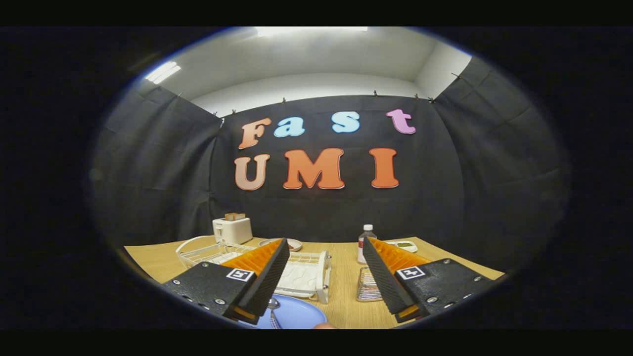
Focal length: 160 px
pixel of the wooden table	(346, 296)
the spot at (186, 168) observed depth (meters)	0.832
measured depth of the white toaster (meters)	0.582
